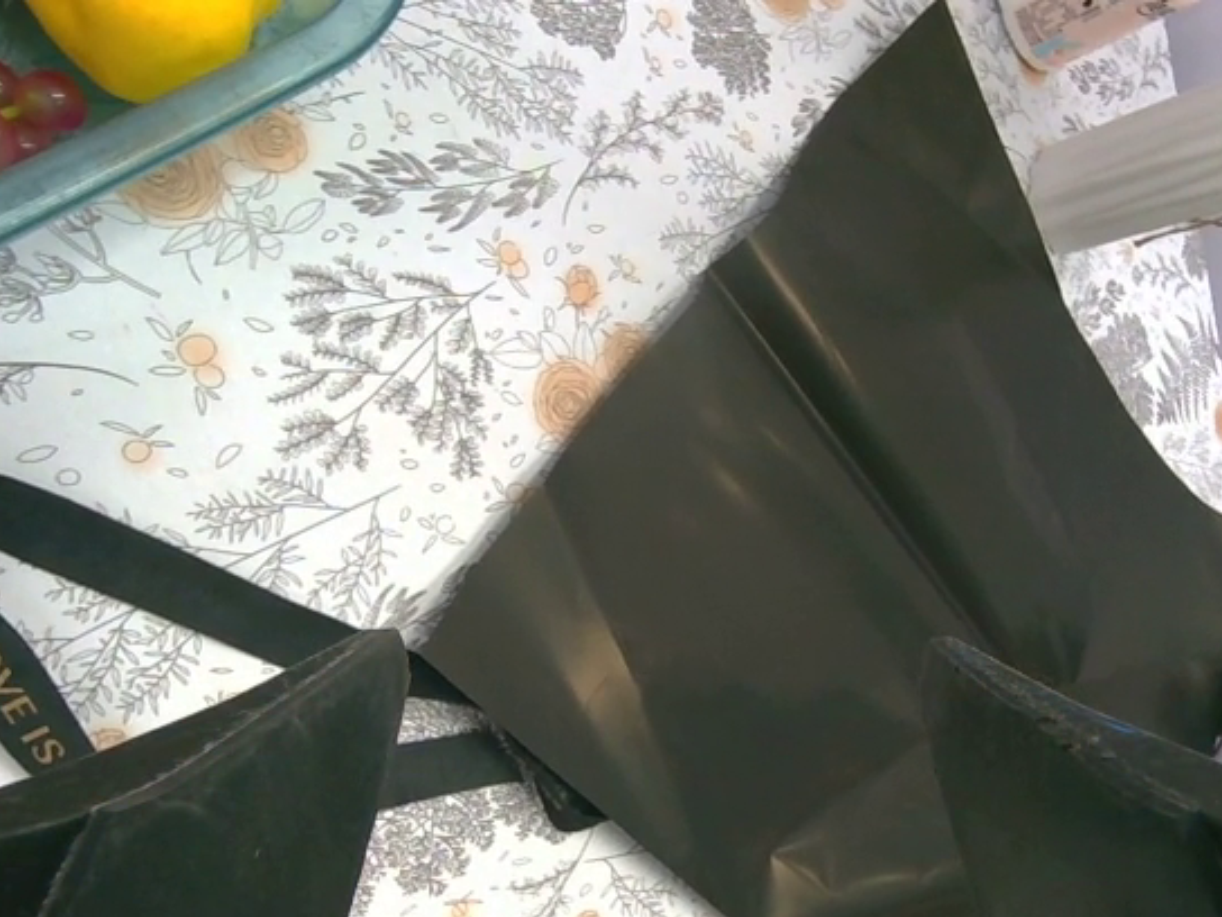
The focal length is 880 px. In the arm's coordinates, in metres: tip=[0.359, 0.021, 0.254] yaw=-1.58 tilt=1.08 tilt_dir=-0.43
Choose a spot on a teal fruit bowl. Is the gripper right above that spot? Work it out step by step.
Teal fruit bowl: pixel (313, 39)
Where the gripper would land: (298, 621)
Error right in the image ≈ -0.024 m
Error up in the image ≈ 0.177 m
Image right, in the arm's axes = (cos(yaw), sin(yaw)) = (cos(-1.58), sin(-1.58)) = (-0.009, -1.000)
Image up, in the arm's axes = (-sin(yaw), cos(yaw)) = (1.000, -0.009)
Move = error right × image right + error up × image up = -0.024 × (-0.009, -1.000) + 0.177 × (1.000, -0.009) = (0.177, 0.022) m
New position = tip + move = (0.359, 0.021) + (0.177, 0.022) = (0.536, 0.043) m
Length of the move = √(0.177² + 0.022²) = 0.178 m
Lined up (within 0.02 m)? 0.178 ≥ 0.02, so no
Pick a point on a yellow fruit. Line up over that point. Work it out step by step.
Yellow fruit: pixel (138, 46)
Where the gripper would land: (298, 621)
Error right in the image ≈ -0.067 m
Error up in the image ≈ 0.172 m
Image right, in the arm's axes = (cos(yaw), sin(yaw)) = (cos(-1.58), sin(-1.58)) = (-0.009, -1.000)
Image up, in the arm's axes = (-sin(yaw), cos(yaw)) = (1.000, -0.009)
Move = error right × image right + error up × image up = -0.067 × (-0.009, -1.000) + 0.172 × (1.000, -0.009) = (0.173, 0.065) m
New position = tip + move = (0.359, 0.021) + (0.173, 0.065) = (0.532, 0.086) m
Length of the move = √(0.173² + 0.065²) = 0.185 m
Lined up to begin with (within 0.02 m)? 0.185 ≥ 0.02, so no
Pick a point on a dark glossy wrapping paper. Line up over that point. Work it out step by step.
Dark glossy wrapping paper: pixel (872, 450)
Where the gripper would land: (298, 621)
Error right in the image ≈ 0.324 m
Error up in the image ≈ 0.100 m
Image right, in the arm's axes = (cos(yaw), sin(yaw)) = (cos(-1.58), sin(-1.58)) = (-0.009, -1.000)
Image up, in the arm's axes = (-sin(yaw), cos(yaw)) = (1.000, -0.009)
Move = error right × image right + error up × image up = 0.324 × (-0.009, -1.000) + 0.100 × (1.000, -0.009) = (0.097, -0.325) m
New position = tip + move = (0.359, 0.021) + (0.097, -0.325) = (0.456, -0.304) m
Length of the move = √(0.097² + (-0.325)²) = 0.339 m
Lined up to begin with (within 0.02 m)? 0.339 ≥ 0.02, so no
